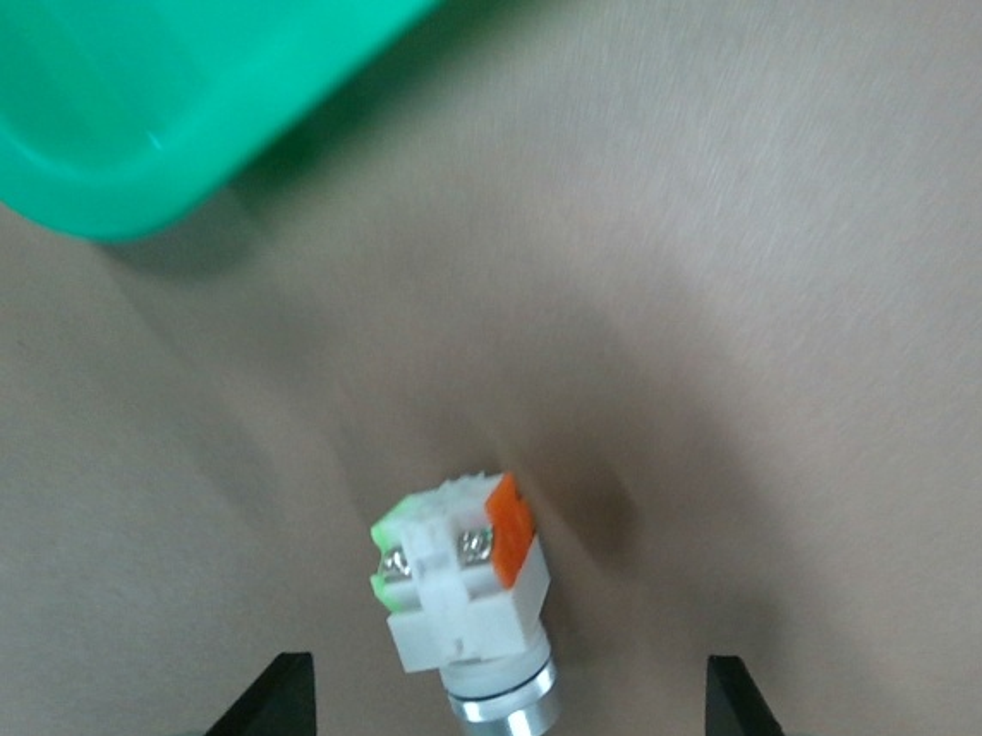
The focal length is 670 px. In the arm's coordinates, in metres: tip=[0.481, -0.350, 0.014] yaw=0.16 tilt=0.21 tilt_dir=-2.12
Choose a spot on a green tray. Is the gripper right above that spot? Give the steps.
Green tray: at (134, 102)
Where the gripper would land: (512, 670)
Error right in the picture ≈ -0.089 m
Error up in the picture ≈ 0.137 m
Picture right, in the arm's axes = (cos(yaw), sin(yaw)) = (cos(0.16), sin(0.16)) = (0.987, 0.159)
Picture up, in the arm's axes = (-sin(yaw), cos(yaw)) = (-0.159, 0.987)
Move = error right · picture right + error up · picture up = -0.089 · (0.987, 0.159) + 0.137 · (-0.159, 0.987) = (-0.110, 0.121) m
Target = tip + move = (0.481, -0.350) + (-0.110, 0.121) = (0.371, -0.229) m
Distance to move = √((-0.110)² + 0.121²) = 0.164 m
Lined up (within 0.02 m)? 0.164 ≥ 0.02, so no
